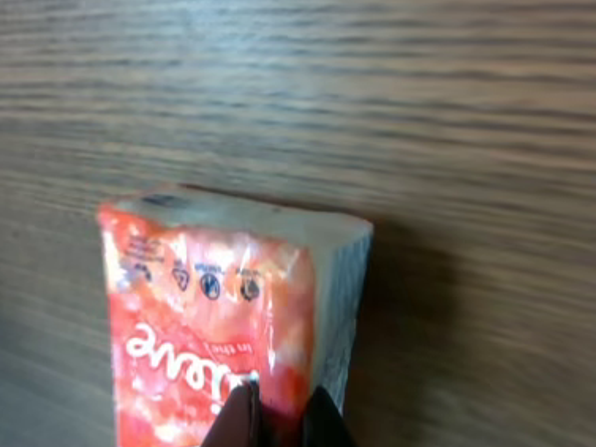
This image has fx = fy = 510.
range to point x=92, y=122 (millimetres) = 130
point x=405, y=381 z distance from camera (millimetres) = 106
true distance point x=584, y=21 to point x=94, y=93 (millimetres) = 107
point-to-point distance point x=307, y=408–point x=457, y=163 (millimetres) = 49
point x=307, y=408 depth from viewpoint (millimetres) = 82
